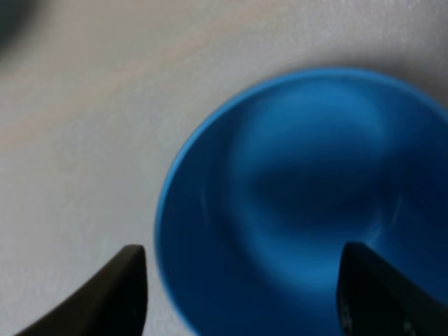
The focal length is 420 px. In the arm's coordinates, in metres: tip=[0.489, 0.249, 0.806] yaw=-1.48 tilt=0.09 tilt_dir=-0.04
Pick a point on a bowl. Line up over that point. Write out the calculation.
Bowl: at (301, 196)
Where the gripper would land: (232, 188)
Offset right in the image ~ 0.033 m
Offset up in the image ~ -0.005 m
Image right, in the arm's axes = (cos(yaw), sin(yaw)) = (cos(-1.48), sin(-1.48)) = (0.091, -0.996)
Image up, in the arm's axes = (-sin(yaw), cos(yaw)) = (0.996, 0.091)
Move = offset right * image right + offset up * image up = 0.033 * (0.091, -0.996) + (-0.005) * (0.996, 0.091) = (-0.002, -0.033) m
Target = tip + move = (0.489, 0.249) + (-0.002, -0.033) = (0.487, 0.216) m
Length of the move = sqrt((-0.002)**2 + (-0.033)**2) = 0.033 m
Lined up to begin with (within 0.02 m)? 0.033 >= 0.02, so no
